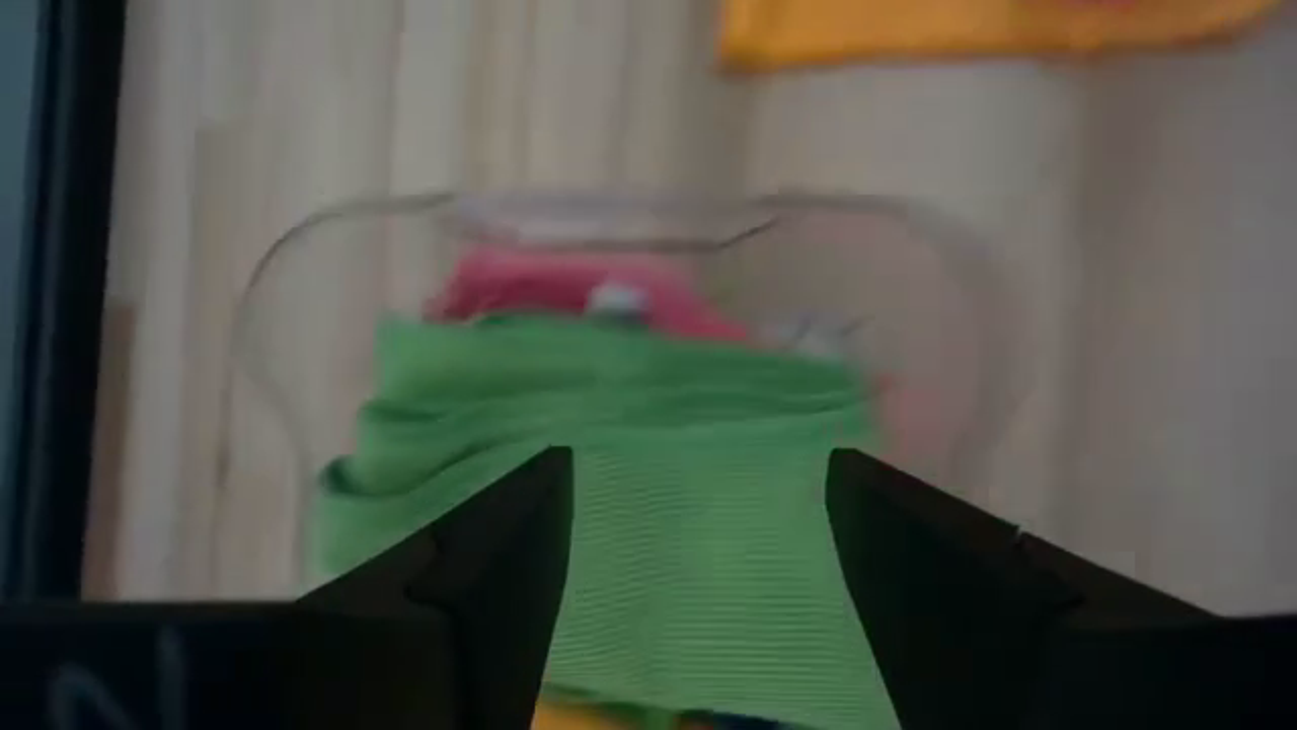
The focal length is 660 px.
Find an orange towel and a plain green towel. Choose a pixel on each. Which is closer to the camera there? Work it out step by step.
Orange towel: pixel (781, 33), depth: about 22.8 cm
Plain green towel: pixel (710, 625), depth: about 15.4 cm
Depths: 15.4 < 22.8
Answer: plain green towel
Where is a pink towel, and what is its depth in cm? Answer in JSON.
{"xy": [507, 280], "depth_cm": 16.3}
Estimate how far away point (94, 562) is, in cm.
27.3
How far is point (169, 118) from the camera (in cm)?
26.7
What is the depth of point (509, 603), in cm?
7.2
